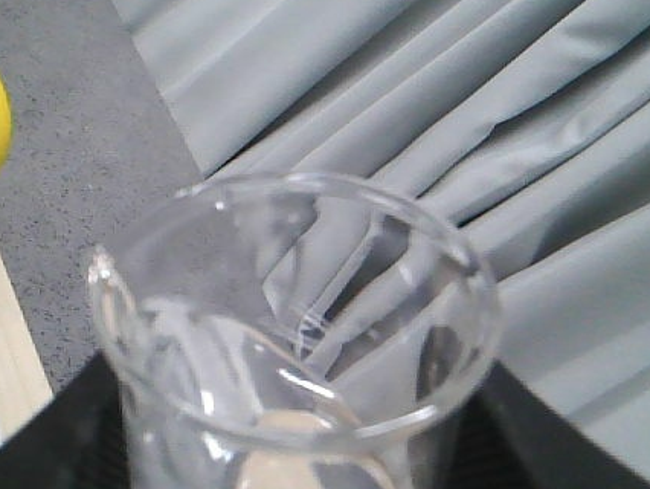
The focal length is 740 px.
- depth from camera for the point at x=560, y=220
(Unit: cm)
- Approx. 58.9 cm
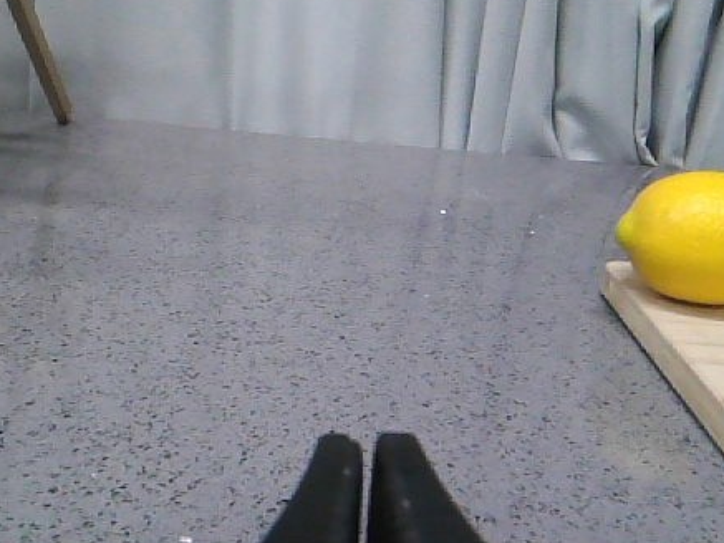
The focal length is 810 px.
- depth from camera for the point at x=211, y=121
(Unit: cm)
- Approx. 77.0 cm
